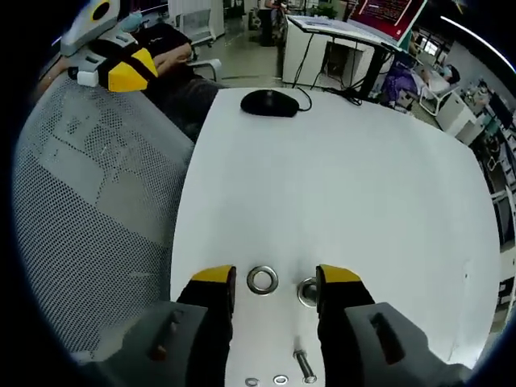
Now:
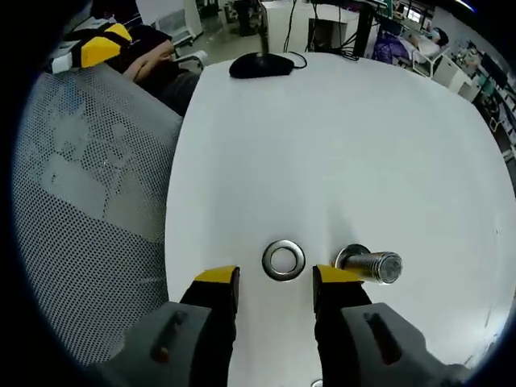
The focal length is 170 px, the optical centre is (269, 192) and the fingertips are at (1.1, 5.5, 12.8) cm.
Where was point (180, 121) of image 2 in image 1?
[192, 146]
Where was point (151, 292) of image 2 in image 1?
[141, 285]
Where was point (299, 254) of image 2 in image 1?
[274, 277]
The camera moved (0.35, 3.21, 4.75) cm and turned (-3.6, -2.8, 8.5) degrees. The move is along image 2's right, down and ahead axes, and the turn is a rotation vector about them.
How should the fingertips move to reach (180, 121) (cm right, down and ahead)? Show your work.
In image 1: (192, 146)
Lens distortion: too large to triangulate
Depth by eye ≈ 22.1 cm
Right of the camera ≈ -13.8 cm
Down from the camera ≈ -11.0 cm
Offset = (right, down, depth) - fingertips = (-13.8, -11.0, 22.1) - (1.1, 5.5, 12.8) = (-14.9, -16.5, 9.3) cm
Between the fingers? no
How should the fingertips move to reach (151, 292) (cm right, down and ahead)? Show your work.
In image 1: (141, 285)
Lens distortion: too large to triangulate
Depth by eye ≈ 14.2 cm
Right of the camera ≈ -14.4 cm
Down from the camera ≈ 12.2 cm
Offset = (right, down, depth) - fingertips = (-14.4, 12.2, 14.2) - (1.1, 5.5, 12.8) = (-15.5, 6.7, 1.4) cm
Between the fingers? no
